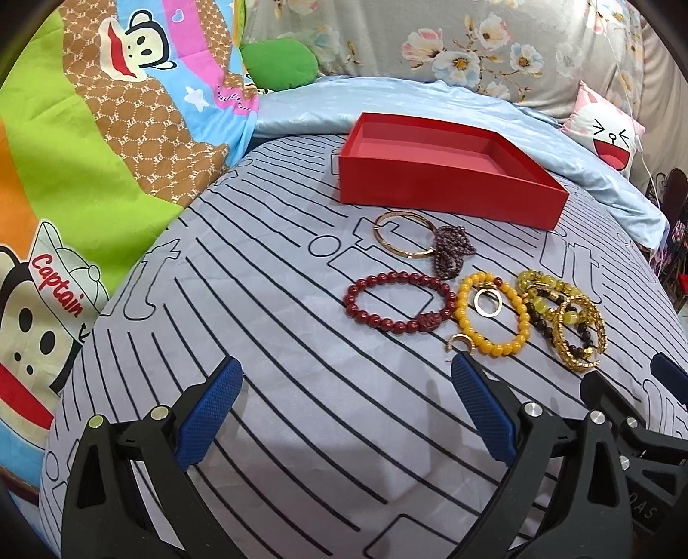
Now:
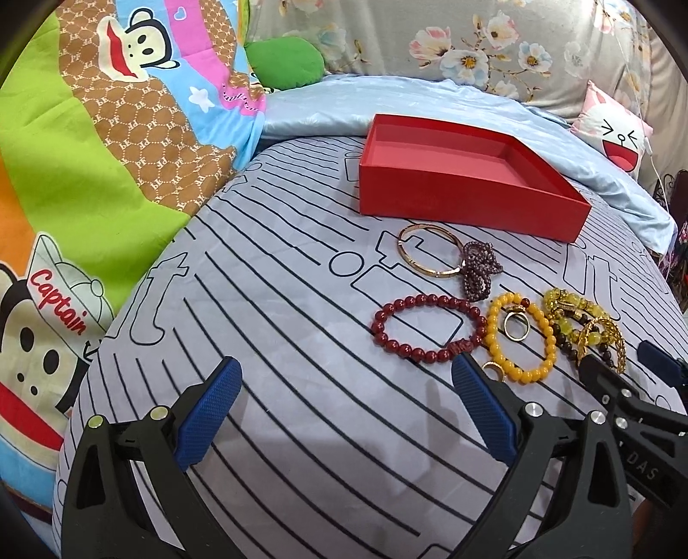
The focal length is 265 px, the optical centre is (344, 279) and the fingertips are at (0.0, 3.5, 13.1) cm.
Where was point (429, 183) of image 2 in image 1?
[407, 173]
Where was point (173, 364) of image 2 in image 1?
[162, 337]
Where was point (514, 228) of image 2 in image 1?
[491, 216]
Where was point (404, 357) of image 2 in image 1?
[373, 327]
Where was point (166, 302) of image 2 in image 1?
[158, 282]
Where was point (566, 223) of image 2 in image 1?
[545, 211]
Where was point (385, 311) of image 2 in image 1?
[357, 286]
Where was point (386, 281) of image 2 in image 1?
[361, 260]
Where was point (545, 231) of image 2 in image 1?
[523, 219]
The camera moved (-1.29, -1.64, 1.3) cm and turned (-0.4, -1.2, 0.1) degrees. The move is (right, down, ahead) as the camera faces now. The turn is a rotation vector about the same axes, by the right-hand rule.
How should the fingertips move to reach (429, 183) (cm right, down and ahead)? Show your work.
Same point in image 1: (407, 173)
Lens distortion: too large to triangulate
Depth ≈ 19.9 cm
Right of the camera ≈ 7.0 cm
Down from the camera ≈ -7.9 cm
Offset = (right, down, depth) − fingertips = (7.0, -7.9, 19.9) − (0.0, 3.5, 13.1) = (7.0, -11.4, 6.8) cm
Would closing now pinch that exact spot? no
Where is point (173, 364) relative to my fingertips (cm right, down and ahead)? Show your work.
Same point in image 1: (162, 337)
Lens distortion: too large to triangulate
Depth ≈ 13.7 cm
Right of the camera ≈ -10.9 cm
Down from the camera ≈ 5.4 cm
Offset = (right, down, depth) − fingertips = (-10.9, 5.4, 13.7) − (0.0, 3.5, 13.1) = (-10.9, 1.9, 0.6) cm
Would closing now pinch that exact spot? no
